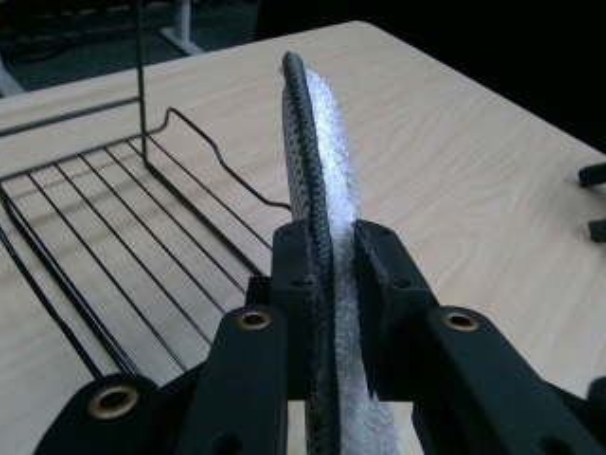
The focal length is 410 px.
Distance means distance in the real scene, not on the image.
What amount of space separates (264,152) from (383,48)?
34.5 centimetres

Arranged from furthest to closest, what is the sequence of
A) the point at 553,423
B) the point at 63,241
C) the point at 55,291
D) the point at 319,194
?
the point at 63,241 > the point at 55,291 > the point at 319,194 > the point at 553,423

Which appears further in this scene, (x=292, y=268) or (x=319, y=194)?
(x=319, y=194)

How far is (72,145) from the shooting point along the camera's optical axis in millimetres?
337

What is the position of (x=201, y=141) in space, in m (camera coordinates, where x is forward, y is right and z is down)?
(0.379, -0.094, -0.080)

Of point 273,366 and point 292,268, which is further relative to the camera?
point 292,268

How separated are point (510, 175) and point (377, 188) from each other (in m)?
0.18

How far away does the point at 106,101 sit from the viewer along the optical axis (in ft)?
1.27

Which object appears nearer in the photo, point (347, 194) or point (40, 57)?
point (347, 194)

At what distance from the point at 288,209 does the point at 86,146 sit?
0.18 meters

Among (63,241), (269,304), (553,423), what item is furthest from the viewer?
(63,241)

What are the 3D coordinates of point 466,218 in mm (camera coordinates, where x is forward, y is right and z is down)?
(393, 155, -8)

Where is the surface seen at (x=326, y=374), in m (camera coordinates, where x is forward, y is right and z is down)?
(0.087, 0.005, 0.031)

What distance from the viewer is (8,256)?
25.7 centimetres

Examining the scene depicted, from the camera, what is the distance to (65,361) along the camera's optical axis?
224 millimetres

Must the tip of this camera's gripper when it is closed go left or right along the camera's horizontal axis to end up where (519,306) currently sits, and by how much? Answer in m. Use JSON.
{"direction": "right", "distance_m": 0.167}

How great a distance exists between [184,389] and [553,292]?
37.1 centimetres

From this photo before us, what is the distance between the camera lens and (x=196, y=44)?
6.594ft

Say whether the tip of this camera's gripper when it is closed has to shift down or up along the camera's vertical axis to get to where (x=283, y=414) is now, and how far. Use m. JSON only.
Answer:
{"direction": "down", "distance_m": 0.017}

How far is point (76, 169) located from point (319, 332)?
30.2 centimetres

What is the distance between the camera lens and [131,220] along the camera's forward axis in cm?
29.9

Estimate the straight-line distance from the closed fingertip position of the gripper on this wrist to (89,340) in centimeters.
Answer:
18.8

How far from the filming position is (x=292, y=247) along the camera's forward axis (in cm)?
9.5

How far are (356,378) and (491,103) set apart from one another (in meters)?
0.59

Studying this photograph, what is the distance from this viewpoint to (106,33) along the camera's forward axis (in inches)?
75.18

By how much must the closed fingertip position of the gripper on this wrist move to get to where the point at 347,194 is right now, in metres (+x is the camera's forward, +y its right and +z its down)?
(0.010, 0.006, -0.017)

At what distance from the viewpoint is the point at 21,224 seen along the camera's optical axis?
0.27 metres
